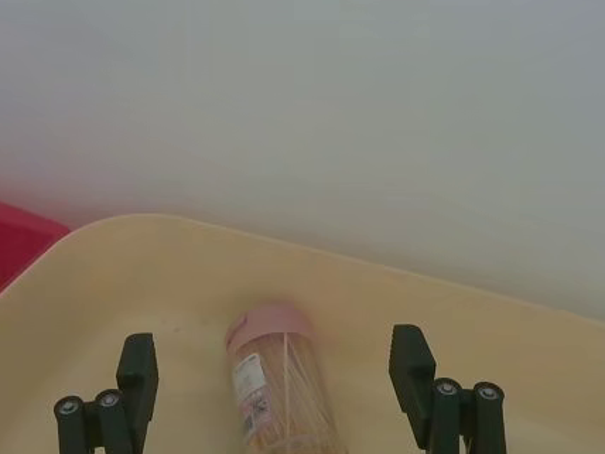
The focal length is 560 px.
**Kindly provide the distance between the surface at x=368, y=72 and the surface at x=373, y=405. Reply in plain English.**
The distance is about 17.8 cm.

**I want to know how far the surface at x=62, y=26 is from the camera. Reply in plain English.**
Depth: 28.3 cm.

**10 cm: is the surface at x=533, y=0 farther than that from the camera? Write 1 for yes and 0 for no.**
1

